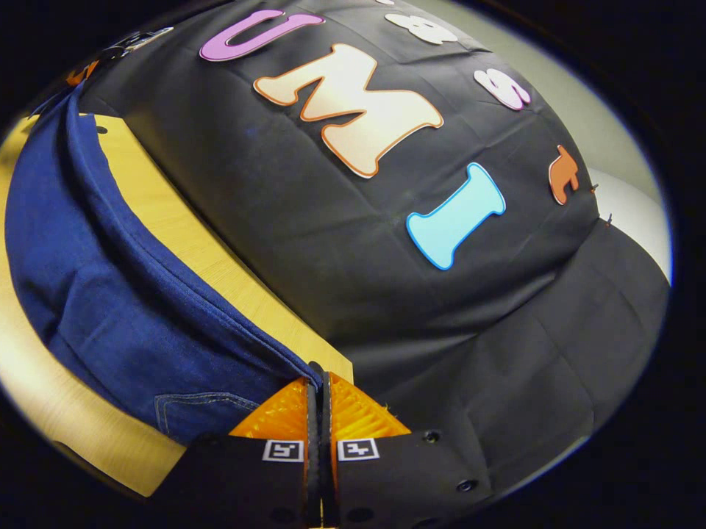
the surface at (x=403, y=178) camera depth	458 millimeters
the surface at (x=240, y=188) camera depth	433 millimeters
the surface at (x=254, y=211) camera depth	455 millimeters
